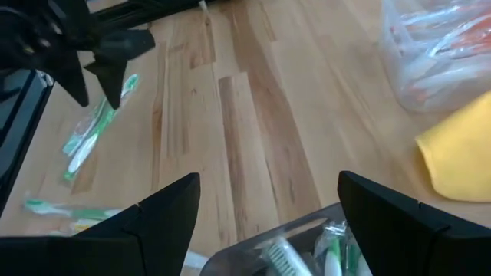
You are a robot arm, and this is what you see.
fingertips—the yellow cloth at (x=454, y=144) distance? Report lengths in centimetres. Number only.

19.6

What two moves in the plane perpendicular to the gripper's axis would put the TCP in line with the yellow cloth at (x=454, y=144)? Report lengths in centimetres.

16.6 right; 2.4 down

